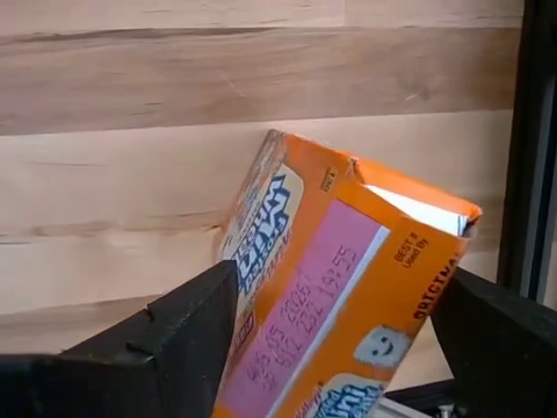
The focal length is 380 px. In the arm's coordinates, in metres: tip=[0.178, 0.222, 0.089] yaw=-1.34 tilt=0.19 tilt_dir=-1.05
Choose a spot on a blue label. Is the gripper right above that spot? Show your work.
Blue label: pixel (347, 402)
Where the gripper would land: (335, 273)
Offset right in the image ≈ -0.004 m
Offset up in the image ≈ -0.021 m
Image right, in the arm's axes = (cos(yaw), sin(yaw)) = (cos(-1.34), sin(-1.34)) = (0.229, -0.973)
Image up, in the arm's axes = (-sin(yaw), cos(yaw)) = (0.973, 0.229)
Move = offset right · image right + offset up · image up = -0.004 · (0.229, -0.973) + (-0.021) · (0.973, 0.229) = (-0.021, -0.001) m
Target = tip + move = (0.178, 0.222) + (-0.021, -0.001) = (0.157, 0.221) m
Distance to move = √((-0.021)² + (-0.001)²) = 0.021 m
Lined up (within 0.02 m)? 0.021 ≥ 0.02, so no
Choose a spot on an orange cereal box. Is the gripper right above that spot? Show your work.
Orange cereal box: pixel (345, 236)
Where the gripper would land: (335, 273)
Offset right in the image ≈ -0.003 m
Offset up in the image ≈ 0.018 m
Image right, in the arm's axes = (cos(yaw), sin(yaw)) = (cos(-1.34), sin(-1.34)) = (0.229, -0.973)
Image up, in the arm's axes = (-sin(yaw), cos(yaw)) = (0.973, 0.229)
Move = offset right · image right + offset up · image up = -0.003 · (0.229, -0.973) + 0.018 · (0.973, 0.229) = (0.017, 0.007) m
Target = tip + move = (0.178, 0.222) + (0.017, 0.007) = (0.195, 0.229) m
Distance to move = √(0.017² + 0.007²) = 0.018 m
Lined up (within 0.02 m)? 0.018 < 0.02, so yes
